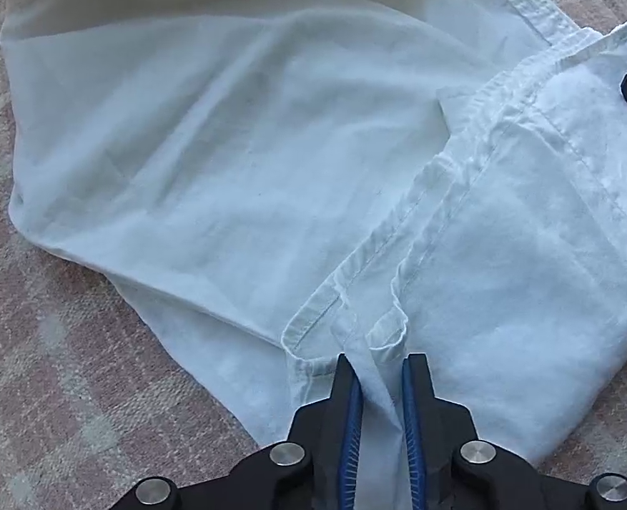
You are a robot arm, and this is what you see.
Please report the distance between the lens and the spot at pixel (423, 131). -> 0.145 m
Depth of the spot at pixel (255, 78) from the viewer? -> 0.144 m
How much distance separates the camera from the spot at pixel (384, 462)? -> 0.109 m
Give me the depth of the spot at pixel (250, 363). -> 0.125 m
